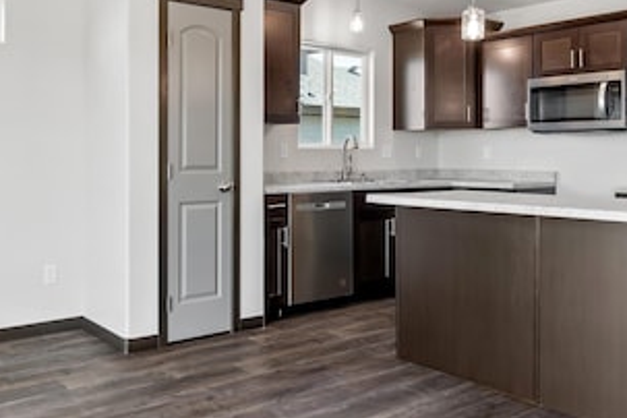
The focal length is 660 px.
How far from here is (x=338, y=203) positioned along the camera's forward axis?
16.8 feet

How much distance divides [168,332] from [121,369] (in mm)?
487

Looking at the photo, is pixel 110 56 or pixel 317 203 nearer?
pixel 110 56

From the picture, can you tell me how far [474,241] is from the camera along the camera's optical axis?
11.2 feet

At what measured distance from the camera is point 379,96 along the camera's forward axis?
623 cm

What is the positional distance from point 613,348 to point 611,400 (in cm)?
22

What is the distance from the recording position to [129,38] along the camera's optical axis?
12.6 ft

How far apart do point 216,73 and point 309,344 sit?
183 centimetres

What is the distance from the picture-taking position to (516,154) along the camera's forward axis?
6.16 m

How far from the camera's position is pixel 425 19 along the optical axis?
594 cm

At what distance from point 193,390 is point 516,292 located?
1.66 meters

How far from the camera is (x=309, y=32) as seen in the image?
564 centimetres

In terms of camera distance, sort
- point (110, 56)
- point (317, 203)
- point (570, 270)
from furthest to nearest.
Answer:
point (317, 203), point (110, 56), point (570, 270)

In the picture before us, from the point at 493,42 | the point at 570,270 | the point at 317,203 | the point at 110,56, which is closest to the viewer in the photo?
the point at 570,270

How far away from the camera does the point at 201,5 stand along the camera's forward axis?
162 inches

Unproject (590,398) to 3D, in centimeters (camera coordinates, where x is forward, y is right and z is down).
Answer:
(301, 120, 82)

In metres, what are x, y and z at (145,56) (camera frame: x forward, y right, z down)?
(3.90, -1.02, -0.93)

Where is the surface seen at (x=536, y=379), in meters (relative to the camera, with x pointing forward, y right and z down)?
(3.19, 1.03, 0.79)

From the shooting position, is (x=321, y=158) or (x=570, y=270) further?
(x=321, y=158)

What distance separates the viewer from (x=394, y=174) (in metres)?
6.39

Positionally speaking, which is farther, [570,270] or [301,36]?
[301,36]

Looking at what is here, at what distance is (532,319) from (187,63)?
250 cm

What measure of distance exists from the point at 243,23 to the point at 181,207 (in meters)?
1.30
